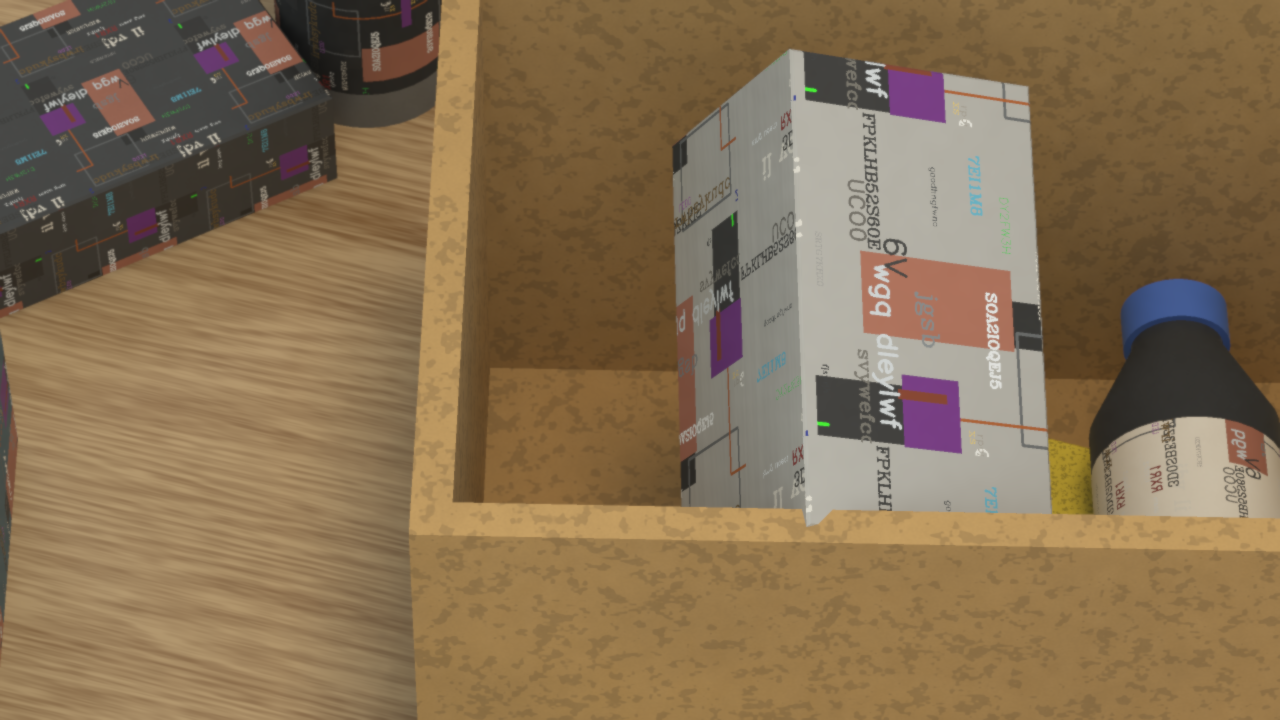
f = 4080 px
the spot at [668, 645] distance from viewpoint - 0.992 m
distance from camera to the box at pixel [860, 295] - 0.987 m
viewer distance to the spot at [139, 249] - 1.233 m
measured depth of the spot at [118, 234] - 1.223 m
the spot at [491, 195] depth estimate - 1.151 m
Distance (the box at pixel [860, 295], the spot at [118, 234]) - 0.317 m
